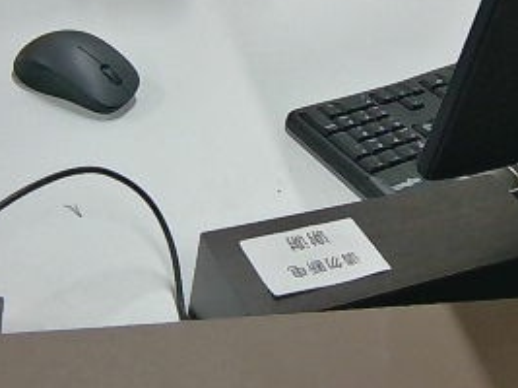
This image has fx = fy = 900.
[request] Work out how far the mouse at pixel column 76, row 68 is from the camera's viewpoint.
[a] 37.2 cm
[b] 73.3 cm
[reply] [b]
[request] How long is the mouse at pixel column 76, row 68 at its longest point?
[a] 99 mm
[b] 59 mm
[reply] [a]
